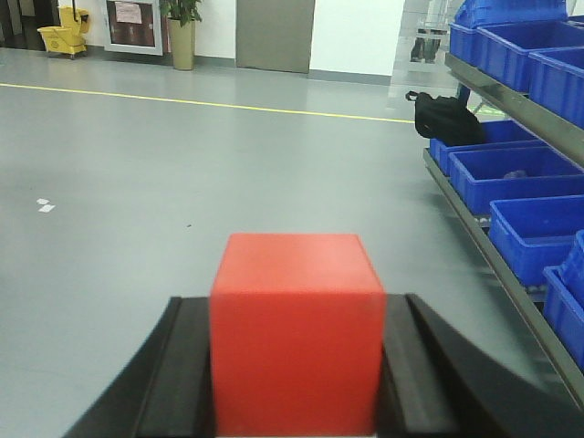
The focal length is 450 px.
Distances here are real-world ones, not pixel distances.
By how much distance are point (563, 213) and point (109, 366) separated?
159.0 centimetres

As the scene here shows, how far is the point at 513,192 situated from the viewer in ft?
5.885

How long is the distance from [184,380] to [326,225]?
6.742 ft

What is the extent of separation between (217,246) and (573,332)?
127.3cm

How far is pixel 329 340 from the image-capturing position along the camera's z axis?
8.3cm

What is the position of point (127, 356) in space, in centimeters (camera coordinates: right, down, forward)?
(-47.6, 44.7, 132.6)

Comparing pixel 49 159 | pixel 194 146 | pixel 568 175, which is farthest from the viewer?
pixel 194 146

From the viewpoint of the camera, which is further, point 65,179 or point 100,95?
point 100,95

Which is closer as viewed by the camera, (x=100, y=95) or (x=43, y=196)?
(x=43, y=196)

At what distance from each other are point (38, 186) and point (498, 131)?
7.677 ft

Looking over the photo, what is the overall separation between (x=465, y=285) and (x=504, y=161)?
0.656 meters

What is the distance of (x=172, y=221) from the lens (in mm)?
2066

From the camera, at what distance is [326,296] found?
8.2 cm

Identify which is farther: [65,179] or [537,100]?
[65,179]

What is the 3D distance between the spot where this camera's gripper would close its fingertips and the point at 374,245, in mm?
1915

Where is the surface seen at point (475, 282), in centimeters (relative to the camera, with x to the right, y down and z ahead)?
(73.2, 31.4, 179.7)

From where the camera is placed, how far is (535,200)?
5.320ft

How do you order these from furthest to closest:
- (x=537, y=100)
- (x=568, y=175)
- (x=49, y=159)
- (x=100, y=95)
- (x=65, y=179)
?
1. (x=100, y=95)
2. (x=49, y=159)
3. (x=65, y=179)
4. (x=568, y=175)
5. (x=537, y=100)

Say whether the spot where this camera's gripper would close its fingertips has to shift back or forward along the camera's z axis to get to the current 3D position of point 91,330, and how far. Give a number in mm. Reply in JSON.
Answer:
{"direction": "forward", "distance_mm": 1305}

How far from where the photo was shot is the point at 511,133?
2320 millimetres

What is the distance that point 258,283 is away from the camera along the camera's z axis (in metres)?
0.085

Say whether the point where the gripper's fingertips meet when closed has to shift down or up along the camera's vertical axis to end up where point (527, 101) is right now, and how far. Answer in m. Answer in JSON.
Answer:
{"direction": "up", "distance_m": 0.366}

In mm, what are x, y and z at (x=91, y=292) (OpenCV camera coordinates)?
(-695, 313, 1590)

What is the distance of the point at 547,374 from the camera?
1.386 metres

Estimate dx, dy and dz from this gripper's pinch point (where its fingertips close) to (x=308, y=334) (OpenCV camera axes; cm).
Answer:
(0.3, -0.6, -3.7)

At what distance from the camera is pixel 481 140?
7.287 feet

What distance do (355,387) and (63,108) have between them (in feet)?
12.807
